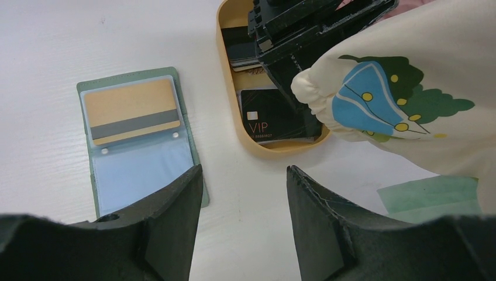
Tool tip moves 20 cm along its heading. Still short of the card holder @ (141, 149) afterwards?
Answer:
No.
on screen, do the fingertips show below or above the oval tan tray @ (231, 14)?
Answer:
Below.
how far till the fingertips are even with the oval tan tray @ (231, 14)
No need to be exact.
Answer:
23 cm.
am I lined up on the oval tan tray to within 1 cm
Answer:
No.
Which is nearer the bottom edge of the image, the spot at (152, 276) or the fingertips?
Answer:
The spot at (152, 276).
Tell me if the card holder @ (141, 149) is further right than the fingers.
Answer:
No.
